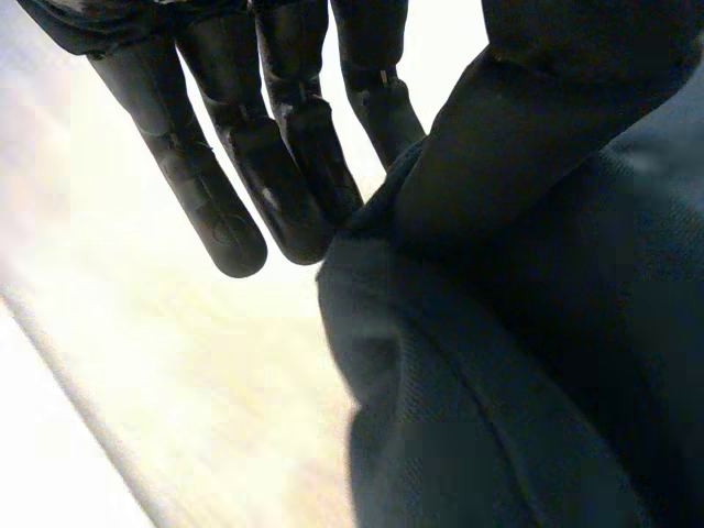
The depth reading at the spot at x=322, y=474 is 57.6 cm.
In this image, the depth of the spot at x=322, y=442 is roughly 58.1 cm.
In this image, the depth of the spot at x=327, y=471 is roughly 57.6 cm.
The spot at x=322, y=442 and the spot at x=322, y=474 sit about 4.2 cm from each other.
